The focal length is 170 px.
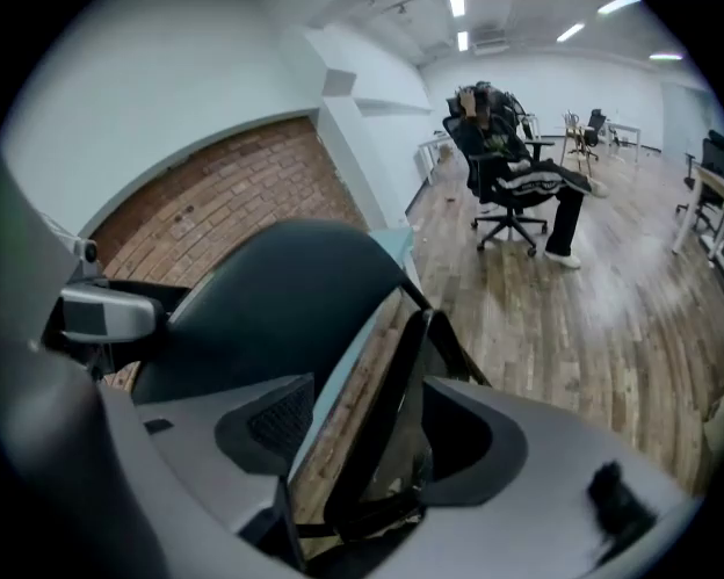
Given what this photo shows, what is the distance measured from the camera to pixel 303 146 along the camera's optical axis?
3.343 feet

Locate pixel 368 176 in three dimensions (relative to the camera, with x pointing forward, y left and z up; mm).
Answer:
(1291, -49, 920)

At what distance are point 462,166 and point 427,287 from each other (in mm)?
3615

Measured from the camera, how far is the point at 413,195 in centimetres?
254.7

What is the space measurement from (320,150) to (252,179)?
2.127 feet

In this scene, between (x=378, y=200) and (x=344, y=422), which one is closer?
(x=344, y=422)

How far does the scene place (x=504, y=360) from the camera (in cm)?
68.9

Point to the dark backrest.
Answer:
(280,287)

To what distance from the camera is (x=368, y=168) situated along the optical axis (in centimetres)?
128.7

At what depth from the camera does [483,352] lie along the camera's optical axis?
0.773m

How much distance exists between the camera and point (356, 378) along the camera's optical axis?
1.000 m

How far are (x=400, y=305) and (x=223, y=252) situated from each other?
1143mm

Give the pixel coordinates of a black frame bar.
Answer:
(390, 378)

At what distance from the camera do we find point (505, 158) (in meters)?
0.769

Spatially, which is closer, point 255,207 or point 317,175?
point 255,207

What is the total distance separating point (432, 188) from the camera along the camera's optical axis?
271.6 cm

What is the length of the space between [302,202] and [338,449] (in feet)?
4.872

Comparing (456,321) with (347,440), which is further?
(456,321)

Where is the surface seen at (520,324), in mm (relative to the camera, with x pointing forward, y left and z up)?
(752, -865, -189)

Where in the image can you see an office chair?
[482,174]
